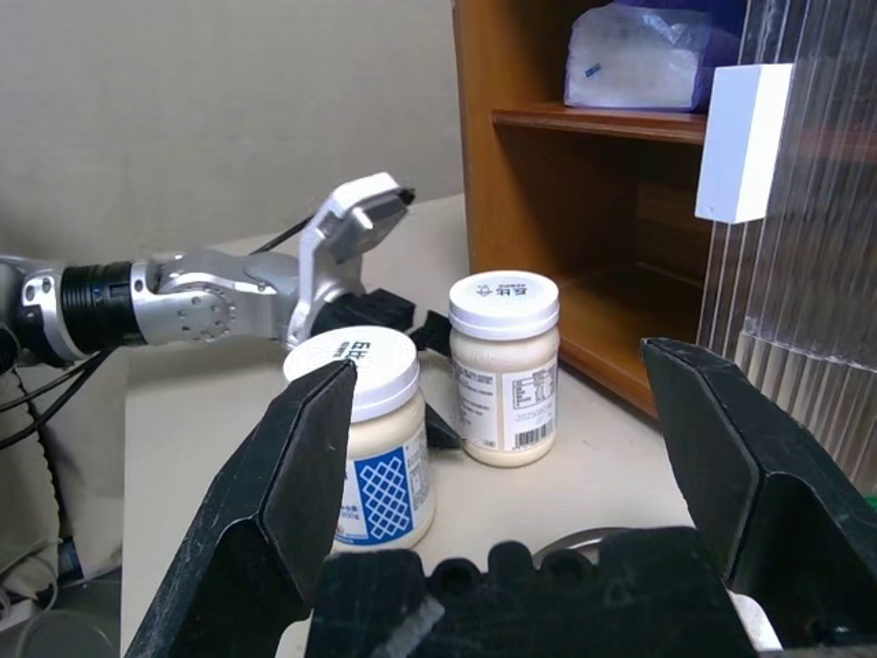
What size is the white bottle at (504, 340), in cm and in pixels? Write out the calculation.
Physical size ≈ 9.7 cm
Edge pixels: (504, 272), (504, 465)
Apparent size = 465 − 272 = 193 px
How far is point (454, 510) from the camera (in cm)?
24.6
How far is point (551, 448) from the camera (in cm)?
28.5
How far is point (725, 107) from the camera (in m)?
0.190
